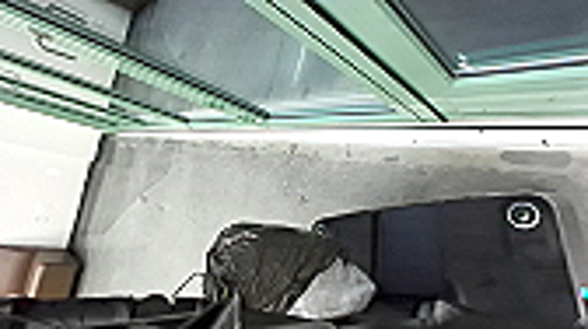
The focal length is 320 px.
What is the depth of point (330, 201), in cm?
129.8
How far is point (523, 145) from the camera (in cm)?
87.8
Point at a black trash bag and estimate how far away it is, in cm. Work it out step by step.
Location: (267, 260)
Opposite edges: (207, 261), (318, 274)
Apparent size = sqrt((318 - 207)**2 + (274 - 261)**2) = 112 px
Real size ~ 23.7 cm
Distance = focal length * real size / apparent size = 320 * 23.7 / 112 = 67.7 cm
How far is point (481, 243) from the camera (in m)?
0.692
